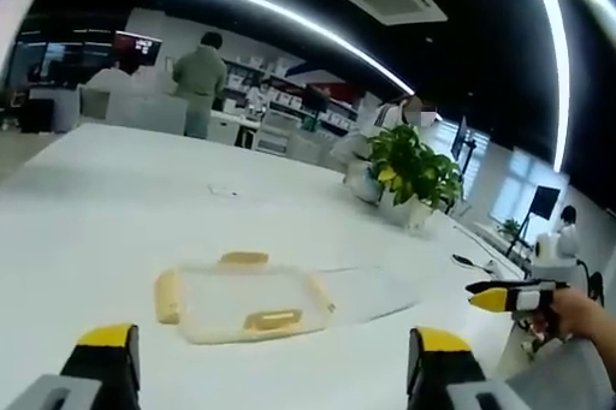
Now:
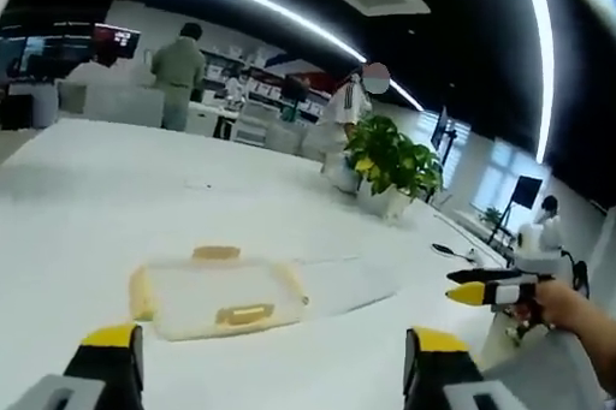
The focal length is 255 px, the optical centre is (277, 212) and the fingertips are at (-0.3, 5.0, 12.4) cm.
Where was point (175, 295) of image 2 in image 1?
[204, 300]
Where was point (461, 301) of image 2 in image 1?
[483, 307]
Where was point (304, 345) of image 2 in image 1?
[330, 352]
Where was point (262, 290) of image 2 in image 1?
[290, 297]
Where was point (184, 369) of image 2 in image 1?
[209, 373]
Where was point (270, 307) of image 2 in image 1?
[298, 312]
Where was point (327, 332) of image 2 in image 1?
[352, 339]
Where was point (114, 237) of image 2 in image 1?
[140, 240]
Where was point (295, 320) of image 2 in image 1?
[321, 327]
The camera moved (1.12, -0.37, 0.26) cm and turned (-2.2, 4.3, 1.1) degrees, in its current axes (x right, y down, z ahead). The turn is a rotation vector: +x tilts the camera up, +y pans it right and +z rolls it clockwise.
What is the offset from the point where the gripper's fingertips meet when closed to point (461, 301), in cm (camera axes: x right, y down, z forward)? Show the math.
In image 1: (483, 307)
Lens distortion: too large to triangulate
Depth by eye ~ 22.8 cm
Right of the camera ~ 21.7 cm
Down from the camera ~ 10.4 cm
From the fingertips = (right, down, depth) - fingertips = (21.7, 10.4, 22.8) - (-0.3, 5.0, 12.4) = (22.0, 5.4, 10.4) cm
If I closed now, would that point be between the fingertips? no
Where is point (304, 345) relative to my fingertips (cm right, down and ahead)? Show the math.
In image 1: (330, 352)
Lens distortion: too large to triangulate
Depth by eye ~ 24.2 cm
Right of the camera ~ 2.9 cm
Down from the camera ~ 14.0 cm
From the fingertips = (right, down, depth) - fingertips = (2.9, 14.0, 24.2) - (-0.3, 5.0, 12.4) = (3.2, 9.0, 11.8) cm
If I closed now, would that point be between the fingertips? no
